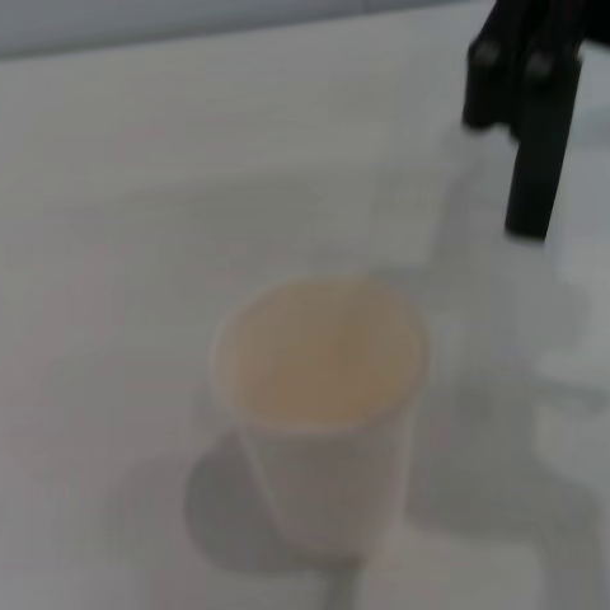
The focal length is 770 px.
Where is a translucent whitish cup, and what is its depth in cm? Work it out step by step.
Position in the image: (319, 365)
Edges: (288, 541), (332, 279)
Apparent size = √((332 - 288)² + (541 - 279)²) = 266 px
Physical size ≈ 9.8 cm
Distance from the camera = focal length × physical size / apparent size = 770 × 9.8 / 266 = 28.4 cm
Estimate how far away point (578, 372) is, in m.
0.340
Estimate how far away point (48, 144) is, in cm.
57.5
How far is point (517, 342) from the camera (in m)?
0.359
